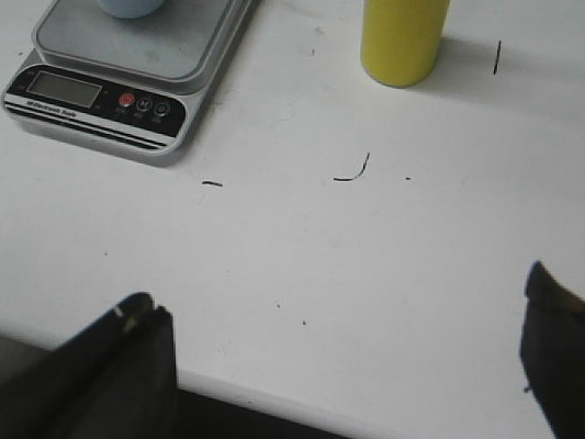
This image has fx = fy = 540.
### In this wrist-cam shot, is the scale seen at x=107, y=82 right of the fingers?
No

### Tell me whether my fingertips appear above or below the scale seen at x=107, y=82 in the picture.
Below

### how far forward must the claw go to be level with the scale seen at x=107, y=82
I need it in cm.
~32.2 cm

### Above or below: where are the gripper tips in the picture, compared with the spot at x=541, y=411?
Above

